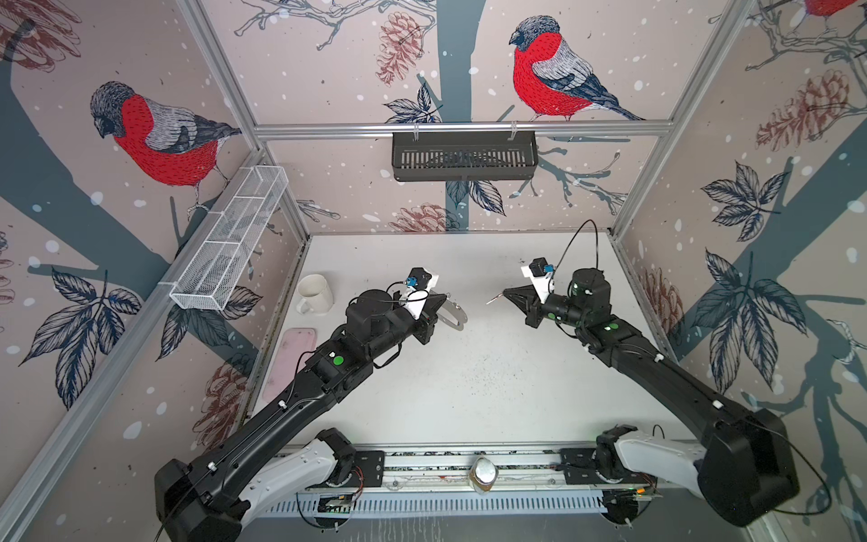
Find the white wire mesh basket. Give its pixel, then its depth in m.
(234, 230), 0.829 m
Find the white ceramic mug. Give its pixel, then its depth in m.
(315, 294), 0.940 m
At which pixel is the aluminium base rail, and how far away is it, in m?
(407, 469), 0.759 m
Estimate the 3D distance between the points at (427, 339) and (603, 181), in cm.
87.9
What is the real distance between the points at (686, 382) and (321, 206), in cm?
115.5
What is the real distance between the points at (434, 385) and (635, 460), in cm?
47.0
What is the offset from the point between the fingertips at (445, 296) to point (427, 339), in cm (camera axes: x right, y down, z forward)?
-3.3, 7.3, -7.0
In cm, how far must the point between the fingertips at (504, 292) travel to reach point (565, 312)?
14.9
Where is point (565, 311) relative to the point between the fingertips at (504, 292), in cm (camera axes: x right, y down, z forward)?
10.6, 2.9, -10.5
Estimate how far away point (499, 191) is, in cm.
117.2
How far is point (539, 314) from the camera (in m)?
0.71
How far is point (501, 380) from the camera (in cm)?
88.2
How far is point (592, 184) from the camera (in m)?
1.14
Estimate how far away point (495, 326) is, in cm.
99.1
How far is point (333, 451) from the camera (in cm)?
63.8
